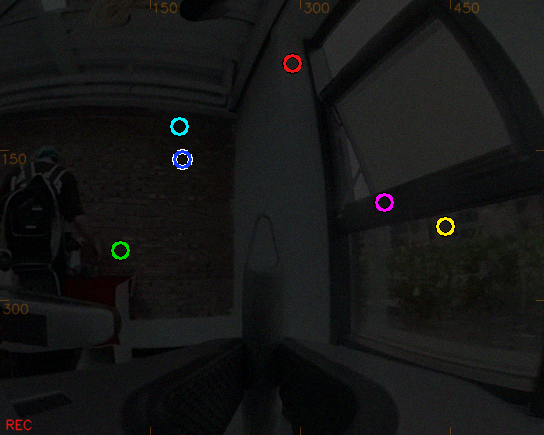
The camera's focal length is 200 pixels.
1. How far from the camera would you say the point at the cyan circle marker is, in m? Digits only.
2.06
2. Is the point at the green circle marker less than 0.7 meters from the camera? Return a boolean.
False
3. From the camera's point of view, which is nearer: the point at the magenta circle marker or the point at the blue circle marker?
point at the magenta circle marker
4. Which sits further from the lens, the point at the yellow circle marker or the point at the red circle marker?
point at the red circle marker
